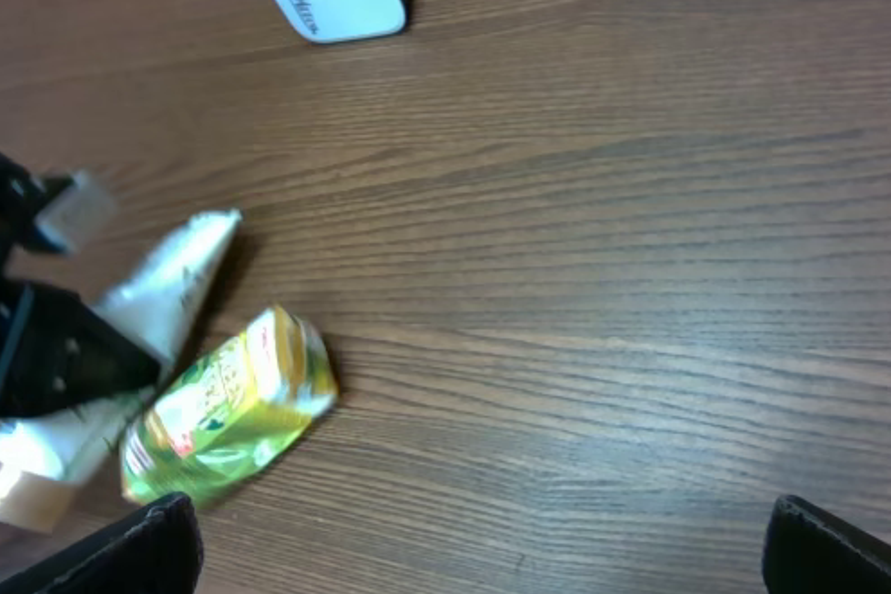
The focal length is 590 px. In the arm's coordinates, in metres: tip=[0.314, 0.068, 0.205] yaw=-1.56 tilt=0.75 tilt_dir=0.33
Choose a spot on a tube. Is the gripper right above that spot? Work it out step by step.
Tube: pixel (49, 449)
Spot straight below the gripper: (600, 491)
Error right in the picture ≈ -0.290 m
Error up in the picture ≈ 0.020 m
Picture right, in the arm's axes = (cos(yaw), sin(yaw)) = (cos(-1.56), sin(-1.56)) = (0.011, -1.000)
Picture up, in the arm's axes = (-sin(yaw), cos(yaw)) = (1.000, 0.011)
Move = error right · picture right + error up · picture up = -0.290 · (0.011, -1.000) + 0.020 · (1.000, 0.011) = (0.017, 0.290) m
Target = tip + move = (0.314, 0.068) + (0.017, 0.290) = (0.331, 0.358) m
Distance to move = √(0.017² + 0.290²) = 0.290 m
Lined up (within 0.02 m)? 0.290 ≥ 0.02, so no
